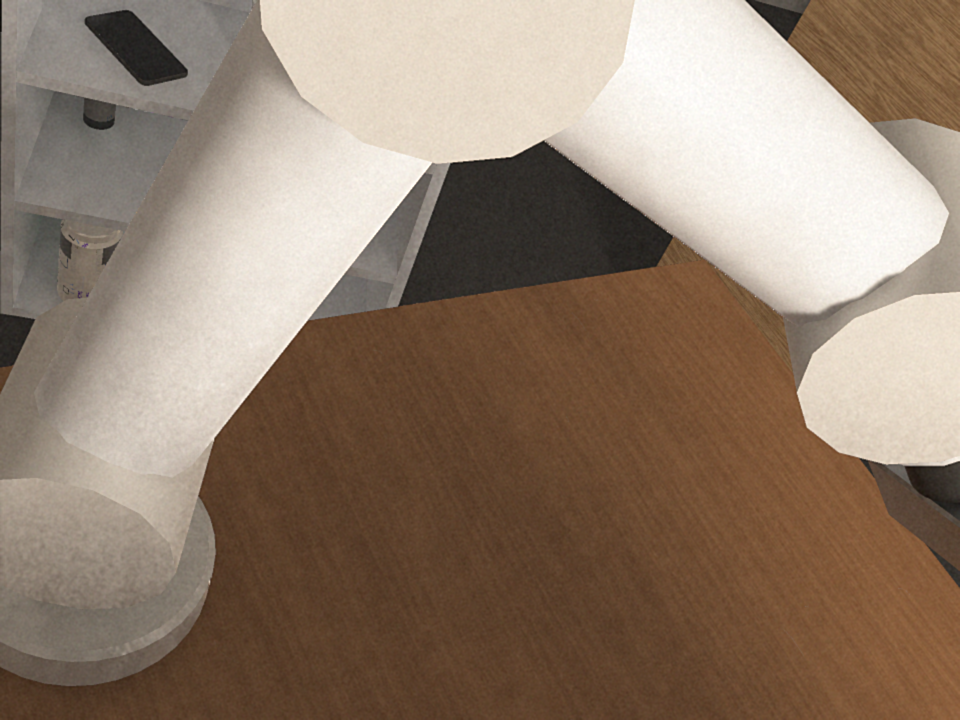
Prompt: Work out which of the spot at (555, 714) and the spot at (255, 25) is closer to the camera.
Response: the spot at (255, 25)

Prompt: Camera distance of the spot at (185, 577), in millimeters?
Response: ~606 millimetres

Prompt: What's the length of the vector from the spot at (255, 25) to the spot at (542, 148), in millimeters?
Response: ~2009 millimetres

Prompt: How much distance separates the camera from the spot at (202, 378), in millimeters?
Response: ~448 millimetres

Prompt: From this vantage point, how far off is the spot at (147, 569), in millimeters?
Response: ~517 millimetres

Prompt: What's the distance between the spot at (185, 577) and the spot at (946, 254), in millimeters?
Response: ~411 millimetres

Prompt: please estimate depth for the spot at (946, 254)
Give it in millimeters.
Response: ~434 millimetres

